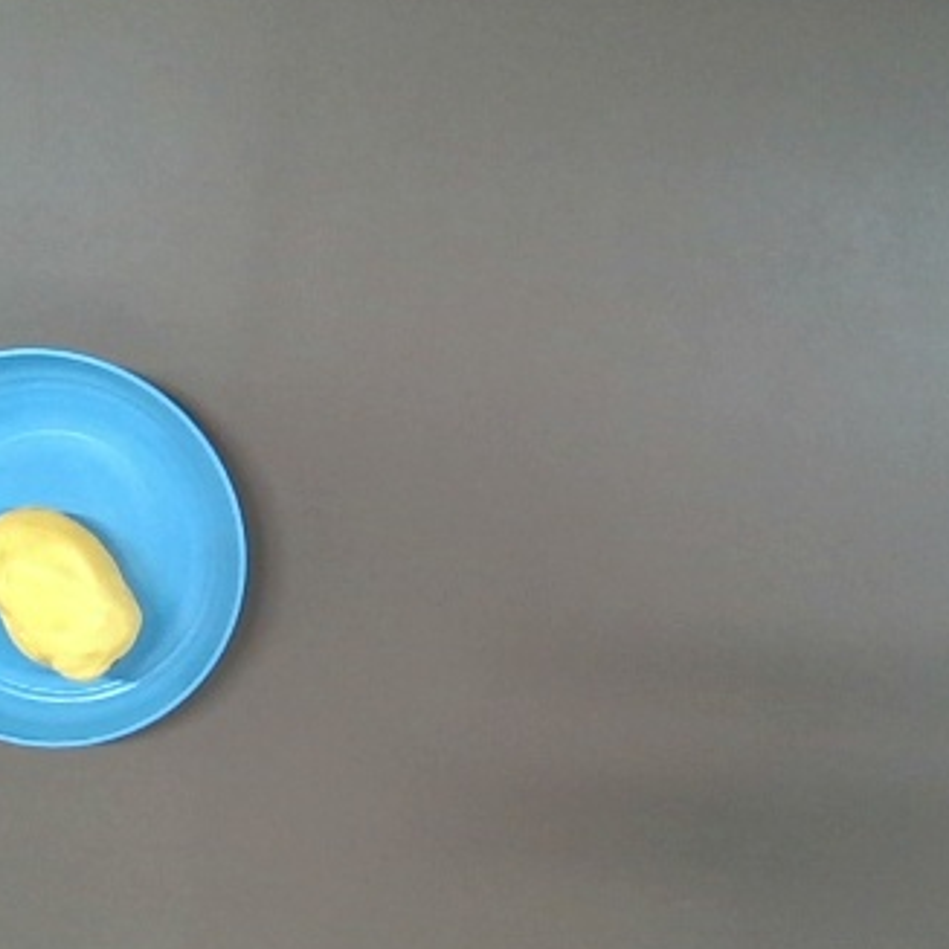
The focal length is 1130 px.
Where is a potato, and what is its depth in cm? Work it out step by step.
Position in the image: (59, 593)
Opposite edges: (12, 511), (104, 672)
Span in pixels = sqrt((104 - 12)**2 + (672 - 511)**2) = 185 px
Physical span ~ 8.8 cm
Depth = focal length * physical span / span in pixels = 1130 * 8.8 / 185 = 53.8 cm
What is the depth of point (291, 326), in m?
0.548
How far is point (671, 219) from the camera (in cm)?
53.8
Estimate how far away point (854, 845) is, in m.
0.602
